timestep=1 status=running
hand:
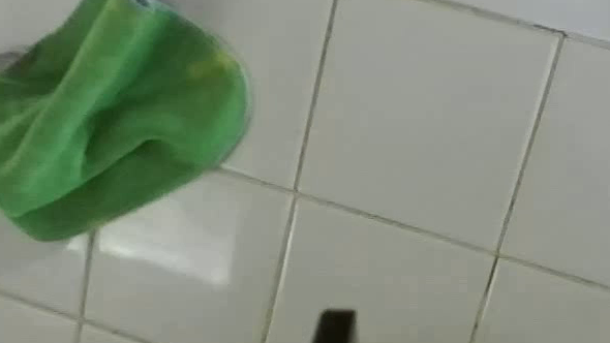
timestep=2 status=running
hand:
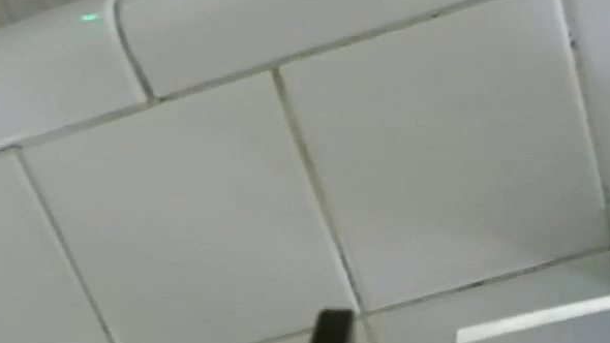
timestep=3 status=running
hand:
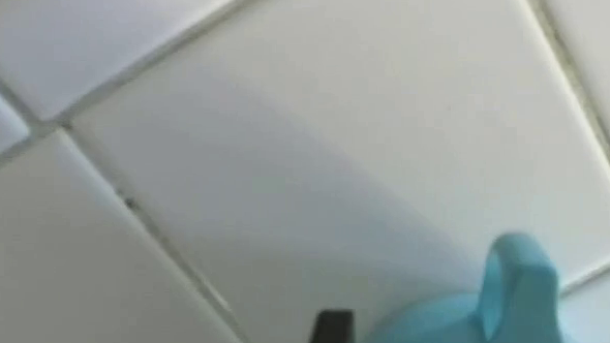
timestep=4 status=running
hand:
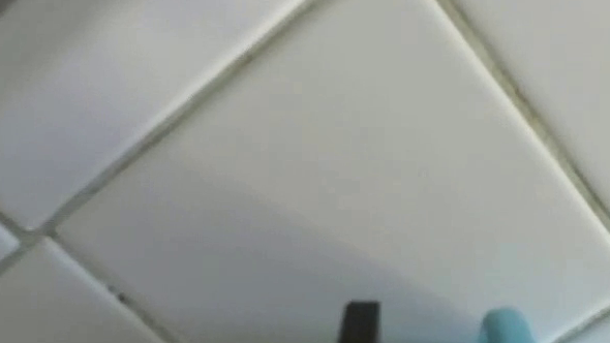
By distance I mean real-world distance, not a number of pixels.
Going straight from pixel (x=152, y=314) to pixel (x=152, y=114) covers 0.056 meters.
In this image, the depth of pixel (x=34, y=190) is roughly 0.199 meters.
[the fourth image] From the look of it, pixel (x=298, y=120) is 0.187 meters from the camera.
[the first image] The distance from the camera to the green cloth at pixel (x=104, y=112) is 0.426 meters.
